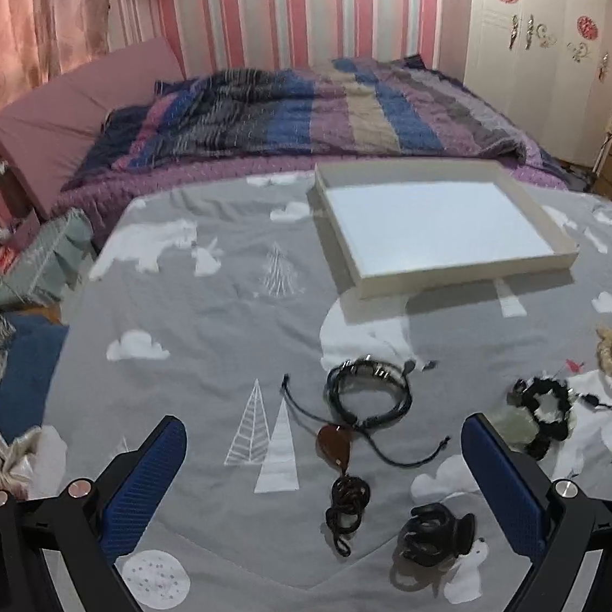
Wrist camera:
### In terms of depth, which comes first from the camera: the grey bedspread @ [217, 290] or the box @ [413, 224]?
Closer: the grey bedspread

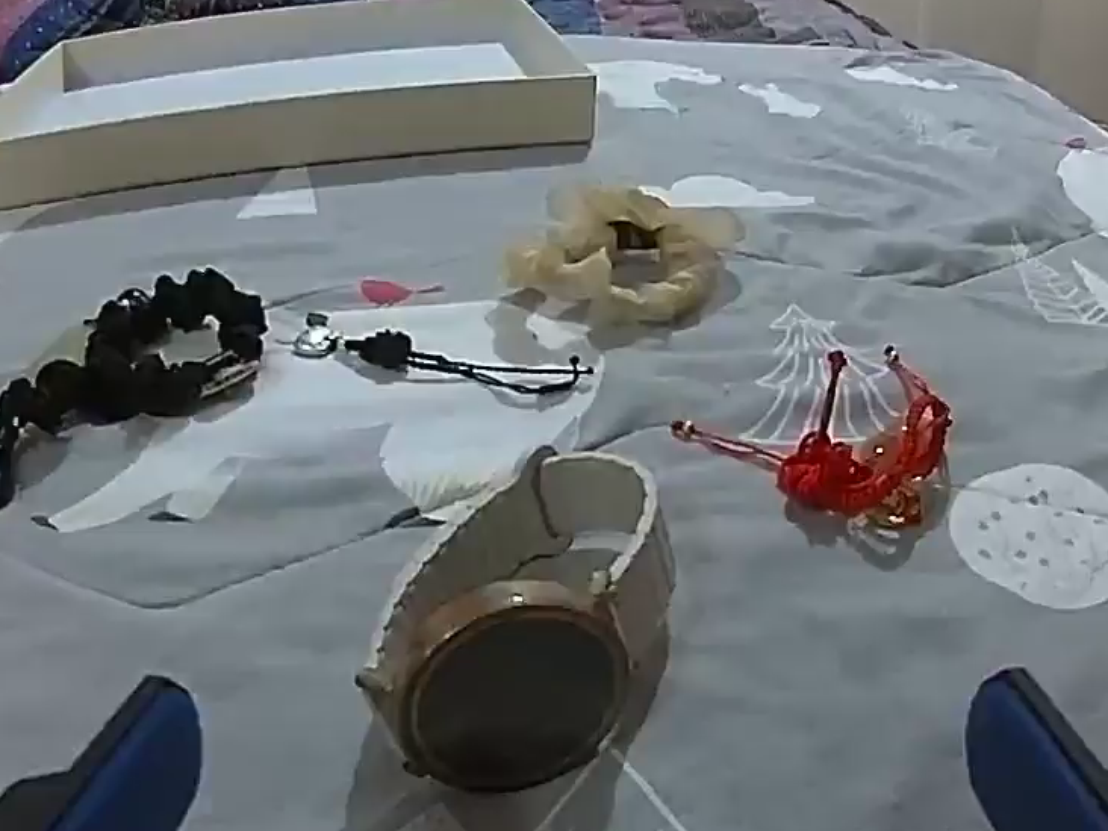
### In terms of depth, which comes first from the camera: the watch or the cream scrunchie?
Closer: the watch

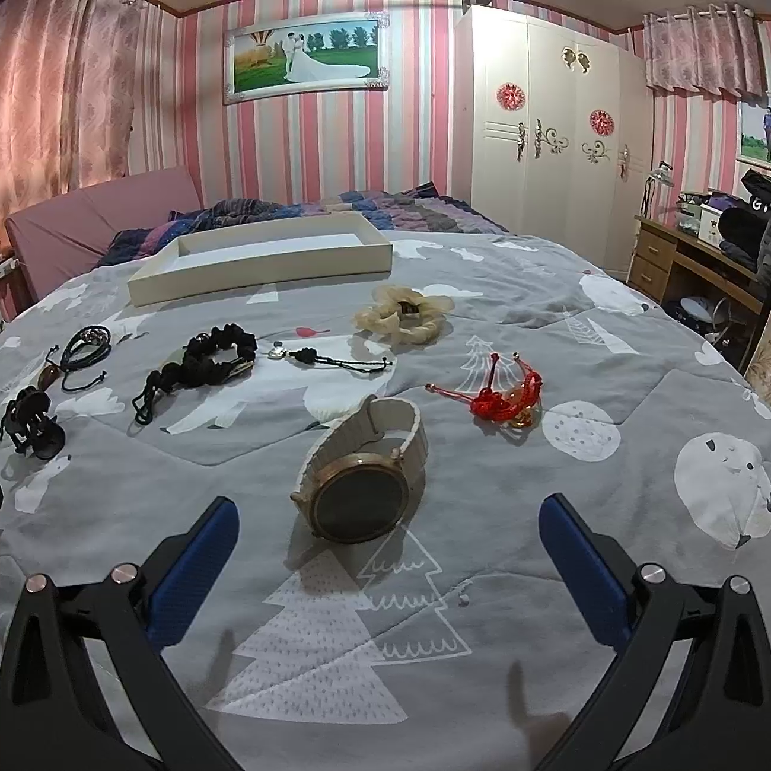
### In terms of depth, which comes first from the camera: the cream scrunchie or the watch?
Closer: the watch

